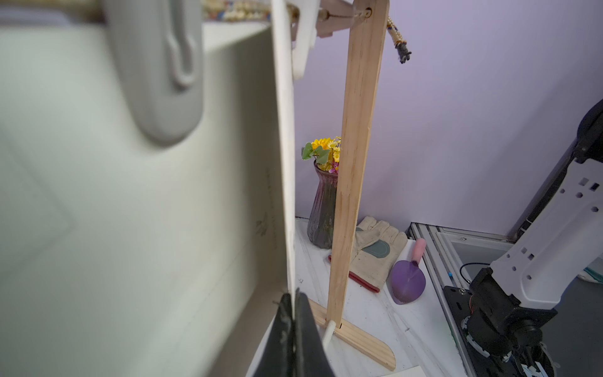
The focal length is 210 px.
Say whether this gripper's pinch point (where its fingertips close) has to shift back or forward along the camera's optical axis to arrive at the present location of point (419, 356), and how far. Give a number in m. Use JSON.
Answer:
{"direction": "forward", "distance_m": 0.277}

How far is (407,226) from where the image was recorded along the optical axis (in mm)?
683

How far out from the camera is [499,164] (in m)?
0.545

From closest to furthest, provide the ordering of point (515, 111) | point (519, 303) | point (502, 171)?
point (519, 303)
point (515, 111)
point (502, 171)

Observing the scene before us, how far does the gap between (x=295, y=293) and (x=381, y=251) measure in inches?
20.87

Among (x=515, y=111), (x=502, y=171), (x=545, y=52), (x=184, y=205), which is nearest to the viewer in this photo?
(x=184, y=205)

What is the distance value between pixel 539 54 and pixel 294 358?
68.9cm

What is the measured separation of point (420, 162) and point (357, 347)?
1.476 feet

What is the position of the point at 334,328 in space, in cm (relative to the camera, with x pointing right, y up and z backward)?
(6.9, -24.4, -38.7)

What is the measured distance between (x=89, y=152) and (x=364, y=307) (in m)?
0.502

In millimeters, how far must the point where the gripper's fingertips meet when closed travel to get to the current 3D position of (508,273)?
399

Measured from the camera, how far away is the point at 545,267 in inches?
10.87

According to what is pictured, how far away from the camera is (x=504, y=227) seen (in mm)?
627

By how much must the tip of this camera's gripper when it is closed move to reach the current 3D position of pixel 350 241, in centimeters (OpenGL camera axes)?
(7.1, -1.9, -18.7)

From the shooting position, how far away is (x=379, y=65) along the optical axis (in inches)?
7.04

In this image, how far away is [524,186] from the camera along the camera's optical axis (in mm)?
560

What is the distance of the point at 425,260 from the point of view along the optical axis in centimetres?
55.3

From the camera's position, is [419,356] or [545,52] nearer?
[419,356]

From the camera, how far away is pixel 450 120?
51.8 cm

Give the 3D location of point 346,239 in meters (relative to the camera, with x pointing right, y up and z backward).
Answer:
(0.066, -0.068, -0.285)

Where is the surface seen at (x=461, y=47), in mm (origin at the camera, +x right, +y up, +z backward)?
(350, 274, -449)

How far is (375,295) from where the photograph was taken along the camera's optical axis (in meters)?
0.464

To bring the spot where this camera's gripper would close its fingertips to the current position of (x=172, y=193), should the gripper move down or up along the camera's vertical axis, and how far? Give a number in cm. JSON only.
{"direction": "up", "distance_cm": 4.8}

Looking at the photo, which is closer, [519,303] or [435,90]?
[519,303]

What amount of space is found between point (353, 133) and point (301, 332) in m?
0.180

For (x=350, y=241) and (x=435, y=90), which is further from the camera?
(x=435, y=90)

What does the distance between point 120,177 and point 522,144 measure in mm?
758
